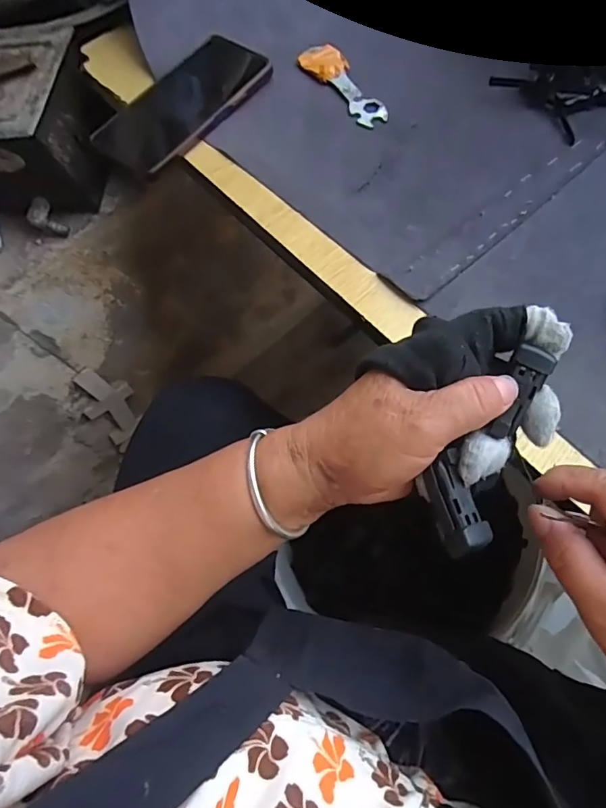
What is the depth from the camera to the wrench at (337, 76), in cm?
44.9
